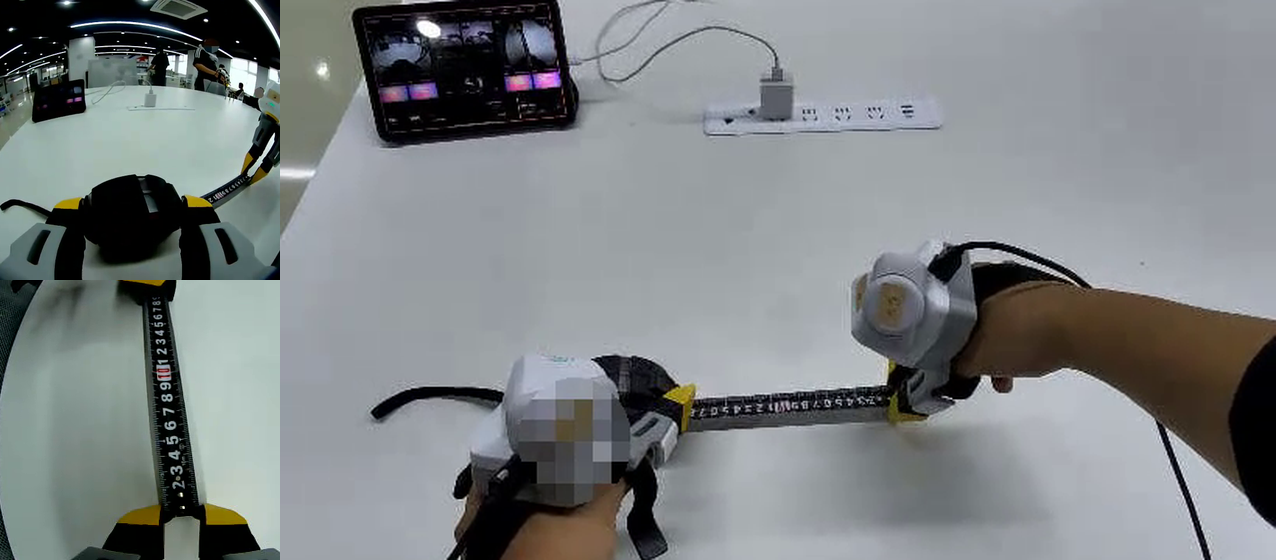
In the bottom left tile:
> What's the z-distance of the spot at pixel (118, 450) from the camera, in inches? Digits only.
5.6
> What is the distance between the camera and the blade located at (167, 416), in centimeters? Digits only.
12.2
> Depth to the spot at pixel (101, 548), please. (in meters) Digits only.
0.130
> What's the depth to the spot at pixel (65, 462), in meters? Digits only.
0.151
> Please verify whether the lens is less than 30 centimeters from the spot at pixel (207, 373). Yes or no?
yes
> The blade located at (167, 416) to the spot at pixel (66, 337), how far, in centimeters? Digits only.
14.4
